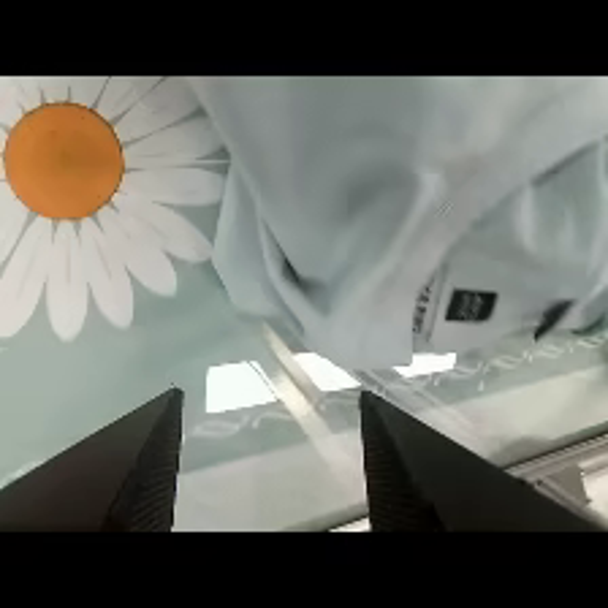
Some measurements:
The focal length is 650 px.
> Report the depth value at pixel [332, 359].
11.8 inches from the camera.
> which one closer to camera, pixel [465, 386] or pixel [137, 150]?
Going with pixel [137, 150].
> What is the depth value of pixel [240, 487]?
Roughly 11.9 inches.
